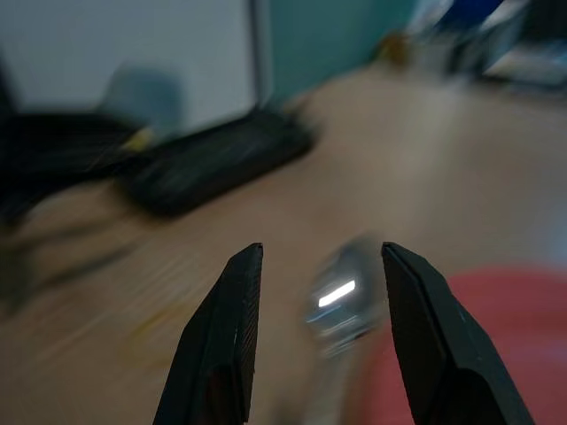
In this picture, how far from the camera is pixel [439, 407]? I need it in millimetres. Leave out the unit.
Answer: 66
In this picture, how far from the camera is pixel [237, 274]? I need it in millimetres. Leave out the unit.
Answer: 83
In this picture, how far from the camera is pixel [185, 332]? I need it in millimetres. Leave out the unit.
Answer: 72
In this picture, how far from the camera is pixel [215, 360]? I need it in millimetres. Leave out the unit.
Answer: 65
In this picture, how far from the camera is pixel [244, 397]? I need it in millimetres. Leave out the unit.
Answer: 67
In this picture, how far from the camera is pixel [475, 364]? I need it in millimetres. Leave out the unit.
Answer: 62
